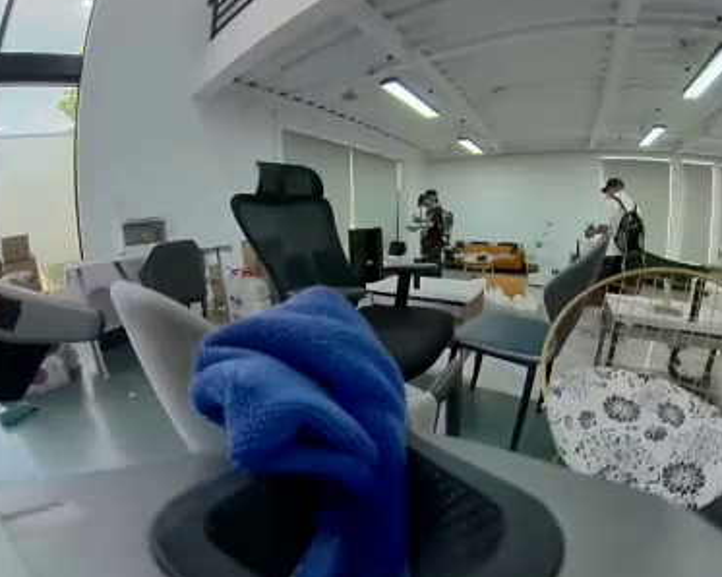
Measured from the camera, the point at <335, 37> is 217 cm away.
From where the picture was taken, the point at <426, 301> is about 145 cm away.
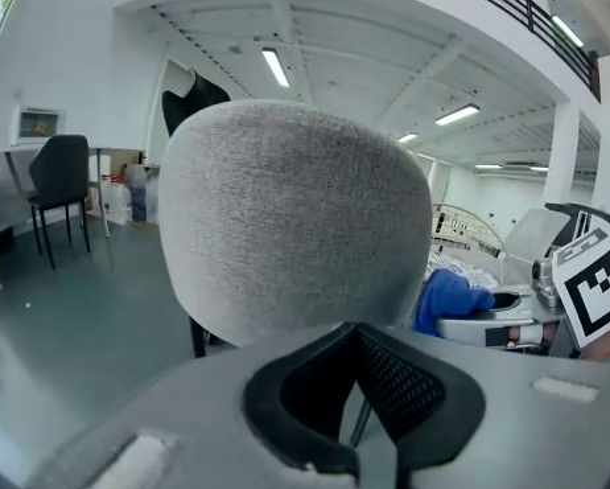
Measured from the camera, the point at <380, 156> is 12 cm away.
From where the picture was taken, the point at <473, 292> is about 15 cm away.
